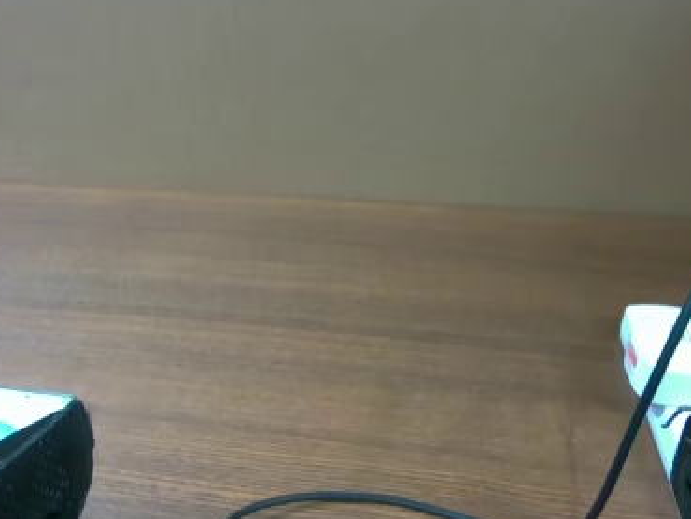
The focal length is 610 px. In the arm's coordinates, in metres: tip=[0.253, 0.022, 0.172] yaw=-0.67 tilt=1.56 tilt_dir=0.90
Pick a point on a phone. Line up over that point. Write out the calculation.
Phone: at (2, 409)
Spot straight below the gripper: below the picture
Gap right in the picture ≈ -0.223 m
Gap up in the picture ≈ 0.199 m
Picture right, in the arm's axes = (cos(yaw), sin(yaw)) = (cos(-0.67), sin(-0.67)) = (0.784, -0.621)
Picture up, in the arm's axes = (-sin(yaw), cos(yaw)) = (0.621, 0.784)
Move = gap right × picture right + gap up × picture up = -0.223 × (0.784, -0.621) + 0.199 × (0.621, 0.784) = (-0.051, 0.294) m
New position = tip + move = (0.253, 0.022) + (-0.051, 0.294) = (0.202, 0.316) m
Length of the move = √((-0.051)² + 0.294²) = 0.298 m
Already lined up (within 0.02 m)? 0.298 ≥ 0.02, so no
